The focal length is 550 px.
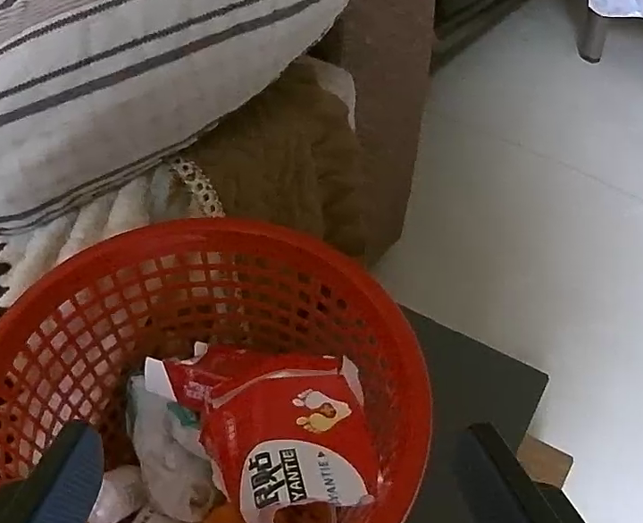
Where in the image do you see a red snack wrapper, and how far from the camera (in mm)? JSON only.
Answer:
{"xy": [289, 439], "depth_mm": 213}

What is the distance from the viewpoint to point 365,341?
0.843 feet

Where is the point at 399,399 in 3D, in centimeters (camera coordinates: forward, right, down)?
(22.5, 3.3, 5.8)

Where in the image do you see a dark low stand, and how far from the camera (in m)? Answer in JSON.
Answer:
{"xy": [477, 385], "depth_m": 0.416}

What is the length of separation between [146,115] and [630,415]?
0.72 m

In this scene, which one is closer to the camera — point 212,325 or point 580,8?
point 212,325

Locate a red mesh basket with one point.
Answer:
[75, 323]

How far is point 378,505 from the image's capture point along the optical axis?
189mm

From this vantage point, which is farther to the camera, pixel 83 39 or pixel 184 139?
pixel 184 139

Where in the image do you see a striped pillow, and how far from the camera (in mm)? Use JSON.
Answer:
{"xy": [146, 37], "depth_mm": 251}

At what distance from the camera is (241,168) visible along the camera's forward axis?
0.36 metres

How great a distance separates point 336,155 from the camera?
0.42 meters

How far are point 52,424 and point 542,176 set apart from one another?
980 mm

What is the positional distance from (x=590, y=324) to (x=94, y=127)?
2.475ft

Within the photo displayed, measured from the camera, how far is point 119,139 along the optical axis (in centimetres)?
27.9

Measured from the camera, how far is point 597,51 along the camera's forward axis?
4.438 feet

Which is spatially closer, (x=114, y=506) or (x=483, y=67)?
(x=114, y=506)

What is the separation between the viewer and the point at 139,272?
0.940 feet

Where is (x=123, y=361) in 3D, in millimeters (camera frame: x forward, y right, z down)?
(312, -119, 60)

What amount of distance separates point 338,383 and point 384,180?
472 millimetres

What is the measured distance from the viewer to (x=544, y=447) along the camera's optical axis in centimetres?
48.7
